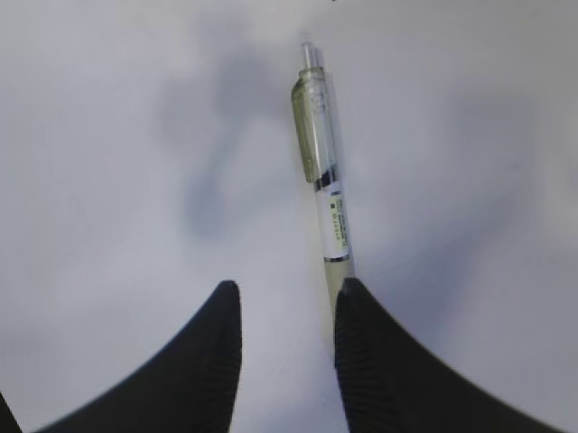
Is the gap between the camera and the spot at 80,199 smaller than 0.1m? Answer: no
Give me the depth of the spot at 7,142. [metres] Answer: 0.218m from the camera.
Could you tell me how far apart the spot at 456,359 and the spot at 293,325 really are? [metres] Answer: ~0.078m
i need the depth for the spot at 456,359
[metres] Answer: The spot at 456,359 sits about 0.208m away.
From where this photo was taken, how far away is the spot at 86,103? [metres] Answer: The spot at 86,103 sits about 0.212m away.
